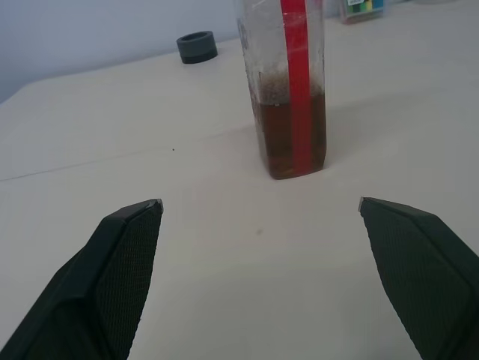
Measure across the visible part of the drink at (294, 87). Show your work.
Actual size ≈ 4.8 cm
Edge pixels: (249, 90), (325, 85)
Apparent size = √((325 − 249)² + (90 − 85)²) = 76 px
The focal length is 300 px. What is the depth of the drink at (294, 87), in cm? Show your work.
Depth = focal length × actual size / apparent size = 300 × 4.8 / 76 = 18.9 cm
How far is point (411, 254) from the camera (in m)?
0.07
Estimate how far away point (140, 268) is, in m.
0.08
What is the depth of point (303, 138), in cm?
19.7
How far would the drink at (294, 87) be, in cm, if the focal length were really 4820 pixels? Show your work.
Depth = focal length × actual size / apparent size = 4820 × 4.8 / 76 = 304.4 cm
